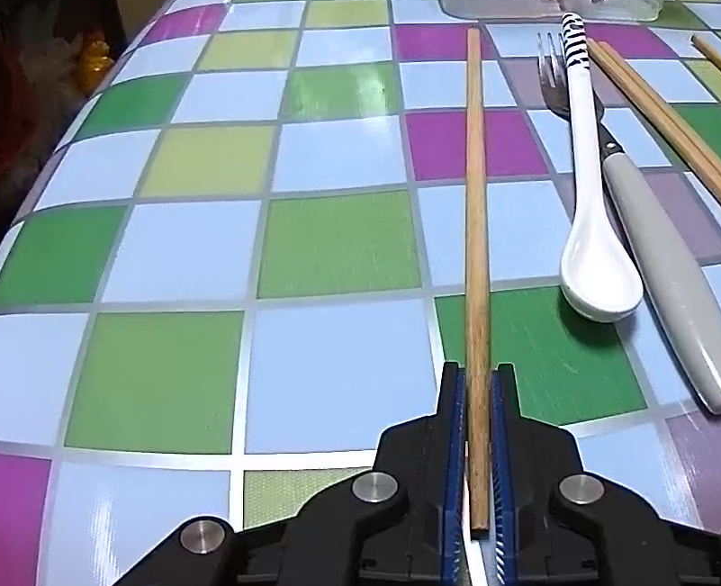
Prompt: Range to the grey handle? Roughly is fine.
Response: 5 inches

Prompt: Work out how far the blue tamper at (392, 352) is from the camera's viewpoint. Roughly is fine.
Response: No blue tamper in view, so I can't say.

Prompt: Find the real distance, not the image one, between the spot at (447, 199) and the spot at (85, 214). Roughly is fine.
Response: 5 inches

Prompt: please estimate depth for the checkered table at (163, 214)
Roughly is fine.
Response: 7 inches

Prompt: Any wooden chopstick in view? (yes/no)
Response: yes

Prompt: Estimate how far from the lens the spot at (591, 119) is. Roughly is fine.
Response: 7 inches

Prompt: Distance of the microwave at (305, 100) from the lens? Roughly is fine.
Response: This image doesn't seem to have a microwave in it.

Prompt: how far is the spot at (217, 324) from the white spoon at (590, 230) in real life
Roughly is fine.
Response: 4 inches

